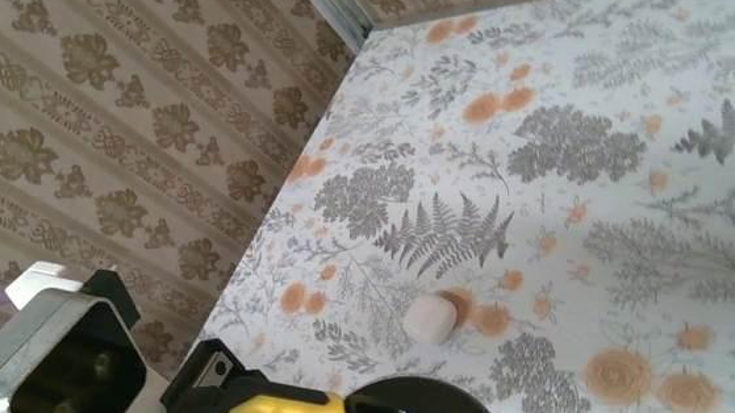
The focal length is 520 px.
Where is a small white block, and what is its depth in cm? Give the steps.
Position in the image: (429, 318)
Edge pixels: (419, 341), (440, 297)
Size in the image = sqrt((440 - 419)^2 + (341 - 297)^2) = 49 px
Physical size ≈ 4.4 cm
Depth = focal length * physical size / size in the image = 520 * 4.4 / 49 = 46.7 cm
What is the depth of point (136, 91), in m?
0.675
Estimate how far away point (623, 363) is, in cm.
36.0
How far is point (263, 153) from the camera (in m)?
0.813
